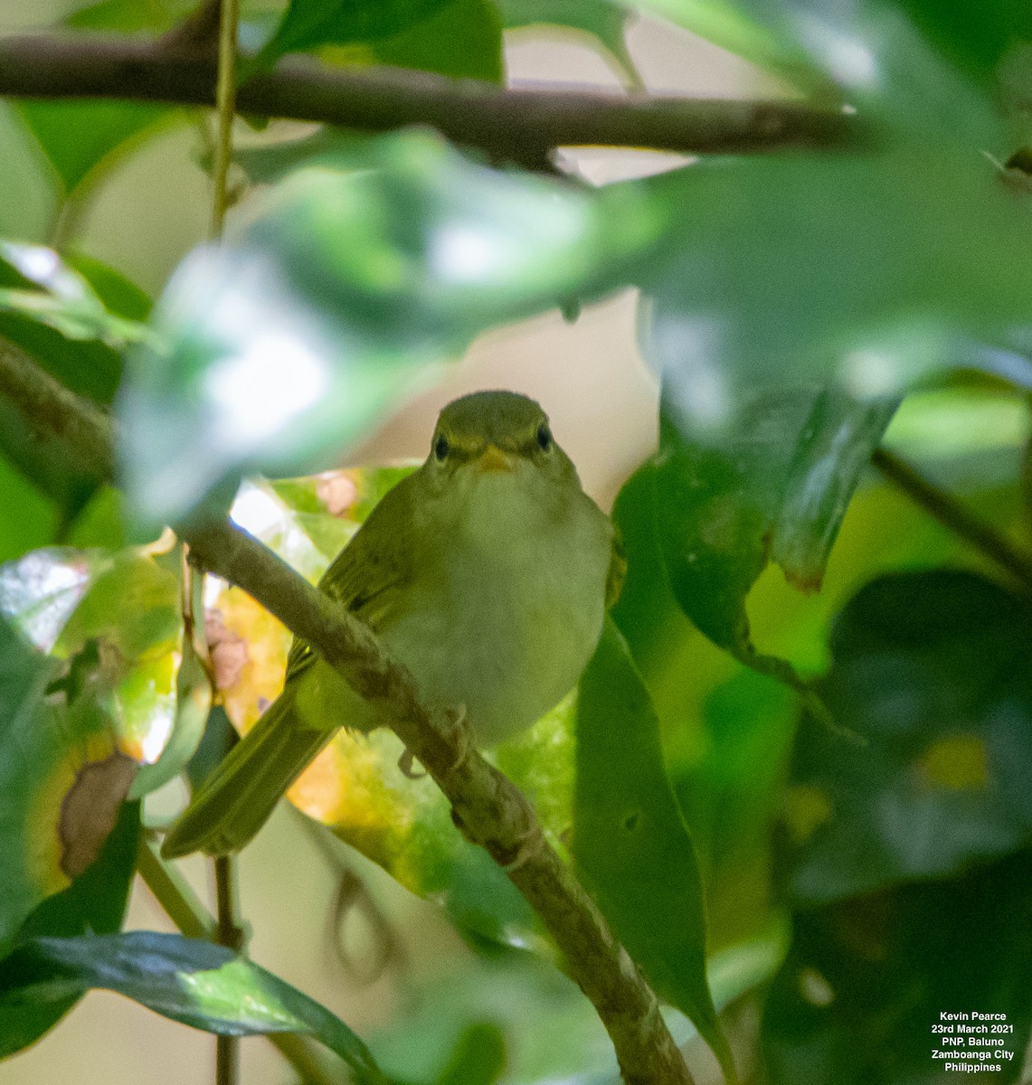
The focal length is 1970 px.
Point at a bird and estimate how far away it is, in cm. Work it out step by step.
Location: (441, 606)
Edges: (175, 856), (575, 468)
Size in the image = sqrt((575 - 175)^2 + (856 - 468)^2) = 557 px
Real size ≈ 8.7 cm
Depth = focal length * real size / size in the image = 1970 * 8.7 / 557 = 30.8 cm
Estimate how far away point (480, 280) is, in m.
0.160
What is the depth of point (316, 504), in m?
0.291
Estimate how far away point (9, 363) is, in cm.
18.8
